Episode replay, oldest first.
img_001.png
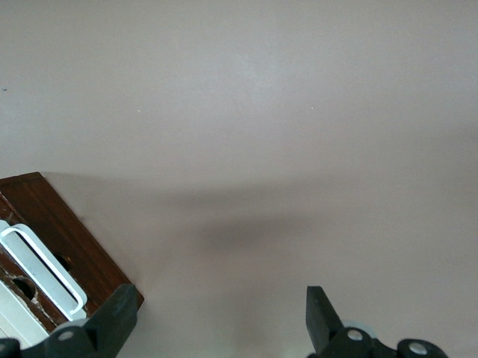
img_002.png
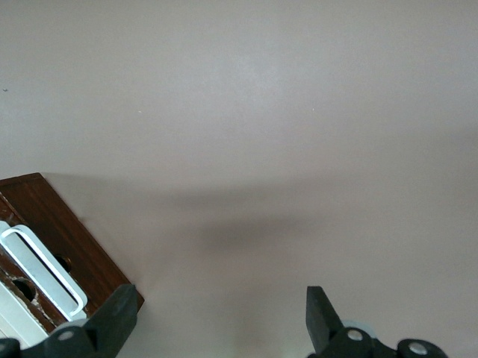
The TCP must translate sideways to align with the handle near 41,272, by 0.293 meters to the left.
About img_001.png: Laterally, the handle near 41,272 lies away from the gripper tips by 0.294 meters to the left.
